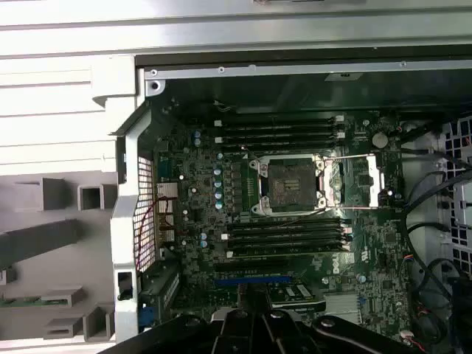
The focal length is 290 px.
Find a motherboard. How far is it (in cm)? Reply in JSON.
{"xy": [285, 202], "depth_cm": 36.2}
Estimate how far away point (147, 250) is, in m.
0.292
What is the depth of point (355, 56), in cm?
21.7
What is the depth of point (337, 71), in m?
0.218
